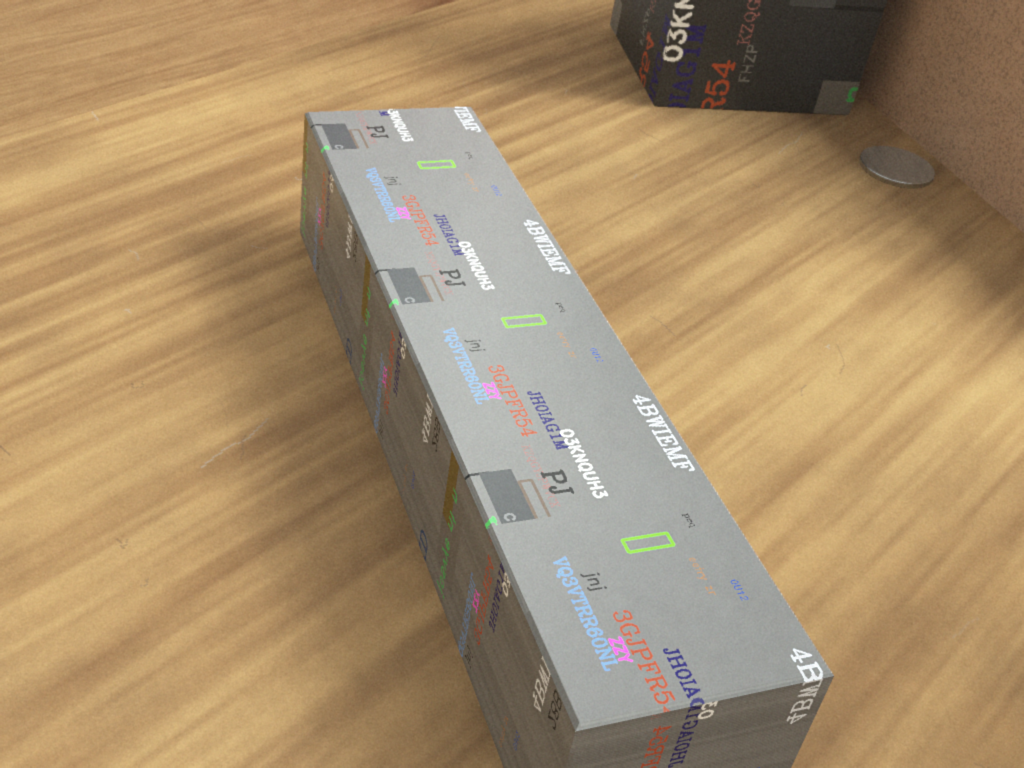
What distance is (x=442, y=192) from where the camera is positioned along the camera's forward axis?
0.307 meters

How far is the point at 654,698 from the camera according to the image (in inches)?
7.76

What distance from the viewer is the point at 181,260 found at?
0.335 m

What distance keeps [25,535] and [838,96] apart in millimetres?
323

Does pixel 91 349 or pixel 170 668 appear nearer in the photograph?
pixel 170 668

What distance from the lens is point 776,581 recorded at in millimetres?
274

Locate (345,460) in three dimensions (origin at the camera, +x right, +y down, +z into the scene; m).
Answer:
(-0.037, 0.017, 0.285)

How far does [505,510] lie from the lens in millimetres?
225

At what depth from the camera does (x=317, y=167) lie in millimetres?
321

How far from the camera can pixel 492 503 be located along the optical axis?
0.226 meters

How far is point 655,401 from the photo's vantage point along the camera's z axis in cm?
25.5

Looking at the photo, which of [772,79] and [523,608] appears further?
[772,79]

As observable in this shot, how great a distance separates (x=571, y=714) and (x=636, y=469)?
0.058 meters

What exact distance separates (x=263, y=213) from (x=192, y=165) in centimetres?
3.2

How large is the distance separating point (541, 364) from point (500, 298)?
0.023 metres

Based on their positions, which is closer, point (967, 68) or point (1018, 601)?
point (1018, 601)

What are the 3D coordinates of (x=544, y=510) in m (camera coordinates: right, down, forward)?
(0.006, 0.023, 0.226)
